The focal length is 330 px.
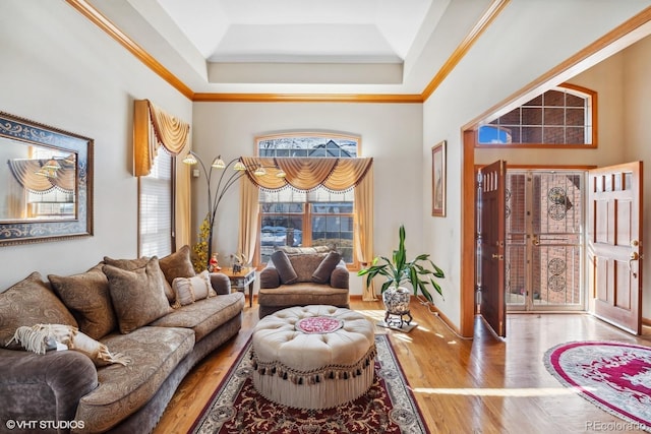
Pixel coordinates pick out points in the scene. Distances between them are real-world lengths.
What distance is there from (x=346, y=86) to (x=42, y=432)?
4.64 metres

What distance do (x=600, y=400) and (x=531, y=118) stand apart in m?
3.71

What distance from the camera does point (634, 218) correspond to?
384 cm

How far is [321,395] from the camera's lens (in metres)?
2.28

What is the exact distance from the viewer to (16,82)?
2311 mm

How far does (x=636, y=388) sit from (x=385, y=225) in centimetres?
329

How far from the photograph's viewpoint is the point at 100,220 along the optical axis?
3.14m

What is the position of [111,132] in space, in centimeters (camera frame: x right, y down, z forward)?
(-216, -85, 329)

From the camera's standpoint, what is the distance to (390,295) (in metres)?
4.02

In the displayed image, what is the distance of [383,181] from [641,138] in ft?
11.0

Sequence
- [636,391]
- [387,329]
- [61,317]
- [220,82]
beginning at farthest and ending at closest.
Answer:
[220,82] > [387,329] > [636,391] > [61,317]

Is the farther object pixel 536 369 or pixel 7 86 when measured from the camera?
pixel 536 369

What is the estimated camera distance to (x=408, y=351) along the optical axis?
3.31 metres

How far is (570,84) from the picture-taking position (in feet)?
15.1

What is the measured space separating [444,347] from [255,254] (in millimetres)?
3075

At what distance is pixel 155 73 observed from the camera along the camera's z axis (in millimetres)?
4035

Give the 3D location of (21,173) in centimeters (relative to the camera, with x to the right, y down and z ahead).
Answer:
(-220, -32, 236)

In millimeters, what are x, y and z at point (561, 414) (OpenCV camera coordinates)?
(1658, 1383, 2289)

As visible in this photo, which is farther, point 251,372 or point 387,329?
point 387,329

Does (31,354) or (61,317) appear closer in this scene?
(31,354)

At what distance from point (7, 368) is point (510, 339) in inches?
166

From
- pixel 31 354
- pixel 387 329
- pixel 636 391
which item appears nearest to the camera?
pixel 31 354

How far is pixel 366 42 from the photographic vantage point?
14.3 ft
